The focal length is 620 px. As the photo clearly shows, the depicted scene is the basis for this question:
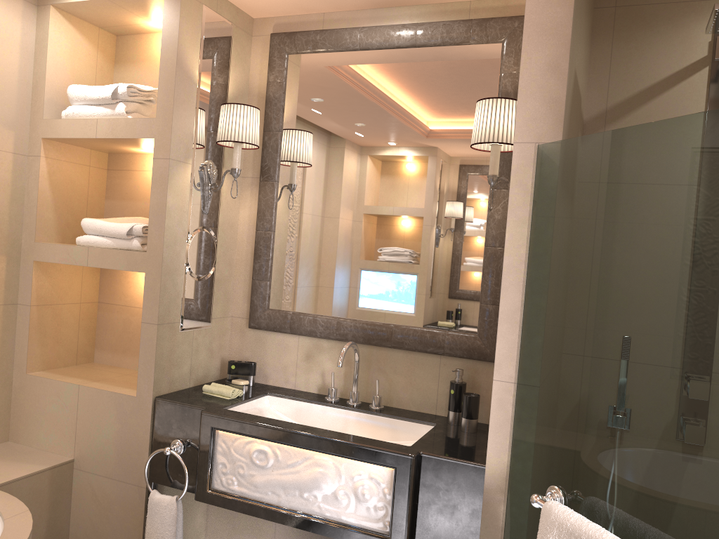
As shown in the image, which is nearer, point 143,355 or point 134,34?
point 143,355

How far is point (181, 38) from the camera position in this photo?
239cm

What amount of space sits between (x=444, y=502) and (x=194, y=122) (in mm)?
1709

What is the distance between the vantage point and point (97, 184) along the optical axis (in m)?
2.95

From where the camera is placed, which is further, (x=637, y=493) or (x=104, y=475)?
(x=637, y=493)

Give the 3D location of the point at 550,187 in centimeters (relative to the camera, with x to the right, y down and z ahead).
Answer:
(113, -49, 368)

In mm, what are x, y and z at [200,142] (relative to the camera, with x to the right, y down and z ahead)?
(-649, -517, 2540)

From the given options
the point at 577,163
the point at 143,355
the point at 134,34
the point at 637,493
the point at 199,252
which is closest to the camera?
the point at 143,355

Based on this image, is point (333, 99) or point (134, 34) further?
point (134, 34)

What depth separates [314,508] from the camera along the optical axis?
2.11m

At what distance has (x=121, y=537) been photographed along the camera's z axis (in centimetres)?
246

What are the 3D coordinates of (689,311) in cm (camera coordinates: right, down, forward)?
(190, 24, 358)

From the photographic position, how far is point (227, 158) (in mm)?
2727

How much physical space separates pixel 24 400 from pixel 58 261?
0.63m

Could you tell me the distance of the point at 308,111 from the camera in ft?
8.84

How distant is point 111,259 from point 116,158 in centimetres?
70

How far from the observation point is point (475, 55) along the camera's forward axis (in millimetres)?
2417

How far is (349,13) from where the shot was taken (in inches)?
104

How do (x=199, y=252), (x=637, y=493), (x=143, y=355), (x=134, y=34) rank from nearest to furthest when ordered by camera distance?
(x=143, y=355) < (x=199, y=252) < (x=134, y=34) < (x=637, y=493)

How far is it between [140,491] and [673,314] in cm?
296

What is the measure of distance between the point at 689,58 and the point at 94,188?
2.54m

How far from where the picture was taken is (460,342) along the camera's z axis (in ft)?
7.92

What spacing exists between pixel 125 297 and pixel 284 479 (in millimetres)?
1300
